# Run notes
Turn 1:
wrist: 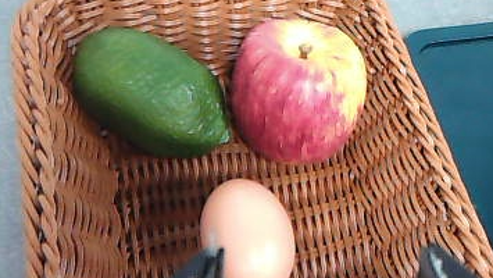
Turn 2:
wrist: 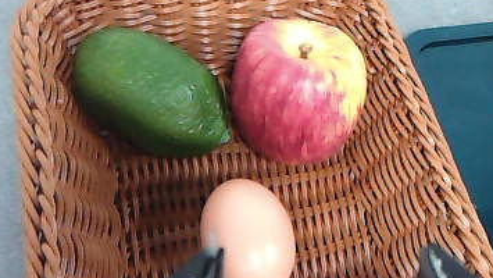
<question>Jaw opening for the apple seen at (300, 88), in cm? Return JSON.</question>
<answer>{"answer_cm": 6.9}</answer>
